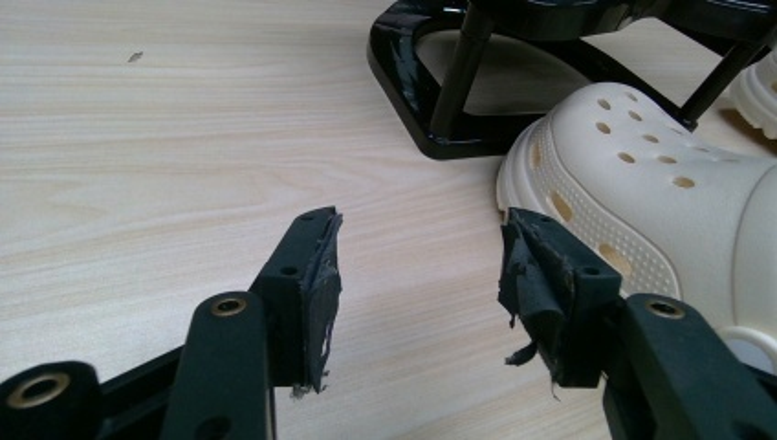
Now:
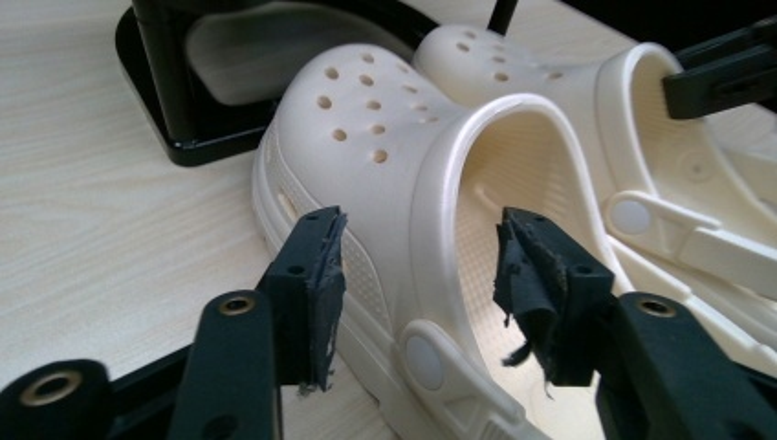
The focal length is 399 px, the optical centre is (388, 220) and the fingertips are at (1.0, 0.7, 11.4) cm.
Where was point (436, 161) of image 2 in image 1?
[772, 193]
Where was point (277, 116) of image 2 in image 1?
[549, 131]
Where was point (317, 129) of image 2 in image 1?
[602, 149]
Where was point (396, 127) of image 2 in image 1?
[687, 161]
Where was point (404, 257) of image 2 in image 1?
[721, 270]
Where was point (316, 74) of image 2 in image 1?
[589, 102]
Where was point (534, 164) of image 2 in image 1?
out of view
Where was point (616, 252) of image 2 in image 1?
out of view
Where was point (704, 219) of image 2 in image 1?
out of view
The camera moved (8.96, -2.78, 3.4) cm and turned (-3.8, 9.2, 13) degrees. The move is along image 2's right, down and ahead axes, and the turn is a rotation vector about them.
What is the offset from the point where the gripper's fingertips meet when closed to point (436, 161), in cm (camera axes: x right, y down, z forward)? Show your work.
Match in image 1: (772, 193)
Lens distortion: small
Without the rotation = (772, 193) rotated by (3.8, -9.2, -13) degrees = (652, 102)
Parallax in x = 652 − 436 = 216 px
Pixels from centre = 652 − 388 = 264 px
Depth = (focal length × move right − pixels from centre × move ahead) / parallax = (399 × 8.96 − 264 × 3.4) / 216 = (3575.04 − 897.6) / 216 = 2677.44 / 216 = 12.4 cm
Right of the camera = (x − centre x) × depth / focal length = (436 − 388) × 12.4 / 399 = 1.5 cm
Down from the camera = (y − centre y) × depth / focal length = (161 − 220) × 12.4 / 399 = -1.8 cm
From the fingertips = (right, down, depth) − fingertips = (1.5, -1.8, 12.4) − (1.0, 0.7, 11.4) = (0.5, -2.5, 1.0) cm
Between the fingers? no
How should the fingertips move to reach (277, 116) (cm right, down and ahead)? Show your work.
Match in image 1: (549, 131)
Lens distortion: small
Without the rotation = (549, 131) rotated by (3.8, -9.2, -13) degrees = (455, 81)
Parallax in x = 455 − 277 = 178 px
Pixels from centre = 455 − 388 = 67 px
Depth = (focal length × move right − pixels from centre × move ahead) / parallax = (399 × 8.96 − 67 × 3.4) / 178 = (3575.04 − 227.8) / 178 = 3347.24 / 178 = 18.8 cm
Right of the camera = (x − centre x) × depth / focal length = (277 − 388) × 18.8 / 399 = -5.2 cm
Down from the camera = (y − centre y) × depth / focal length = (116 − 220) × 18.8 / 399 = -4.9 cm
From the fingertips = (right, down, depth) − fingertips = (-5.2, -4.9, 18.8) − (1.0, 0.7, 11.4) = (-6.2, -5.6, 7.4) cm
Between the fingers? no
